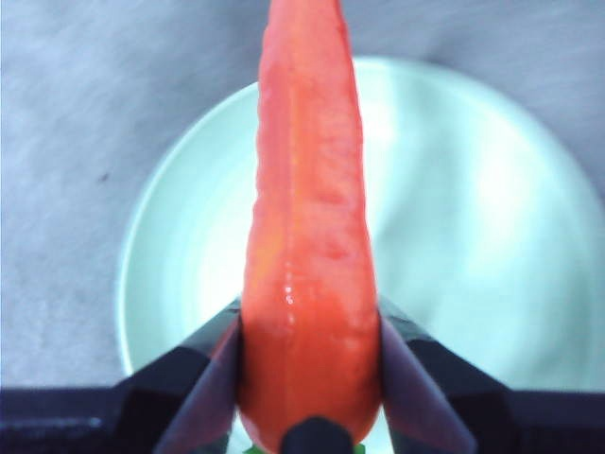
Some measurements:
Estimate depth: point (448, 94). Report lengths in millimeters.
182 mm
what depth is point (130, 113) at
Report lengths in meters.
0.249 m
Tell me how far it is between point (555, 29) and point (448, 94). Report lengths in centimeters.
7.1 cm
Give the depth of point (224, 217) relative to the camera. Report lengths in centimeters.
21.7 cm
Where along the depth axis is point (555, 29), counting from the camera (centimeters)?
20.2 cm
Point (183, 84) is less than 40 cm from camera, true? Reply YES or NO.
YES
